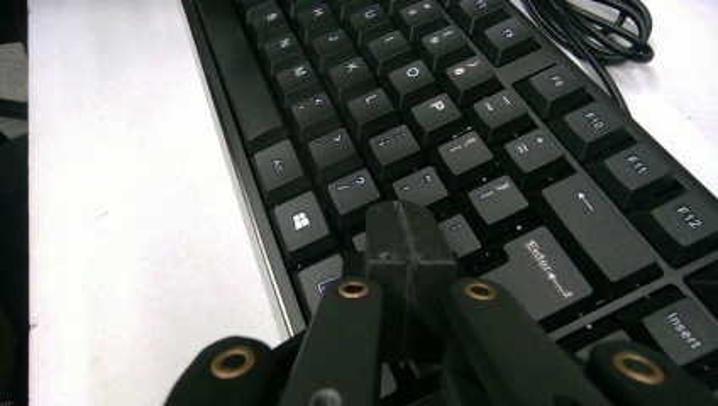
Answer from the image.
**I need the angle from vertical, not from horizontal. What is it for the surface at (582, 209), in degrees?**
89°

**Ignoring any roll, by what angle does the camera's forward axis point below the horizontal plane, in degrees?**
63°

